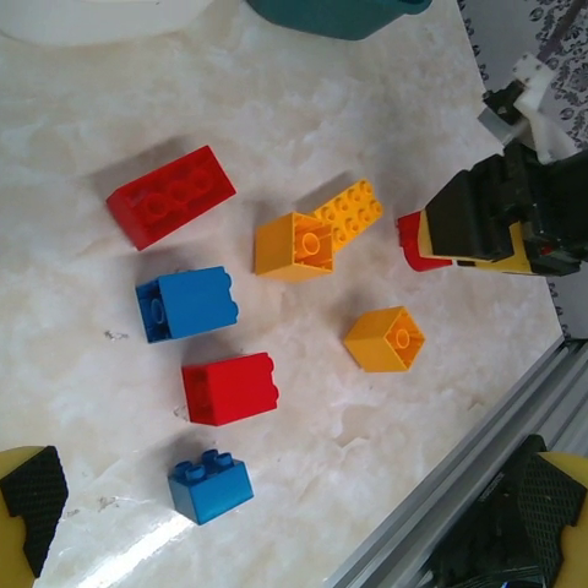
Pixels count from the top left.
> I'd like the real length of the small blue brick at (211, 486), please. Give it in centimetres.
Around 4.1 cm.
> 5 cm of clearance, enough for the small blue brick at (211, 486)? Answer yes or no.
Yes.
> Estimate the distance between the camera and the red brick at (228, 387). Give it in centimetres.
Around 24.7 cm.
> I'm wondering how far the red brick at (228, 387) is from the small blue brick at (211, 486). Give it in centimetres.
Around 4.8 cm.
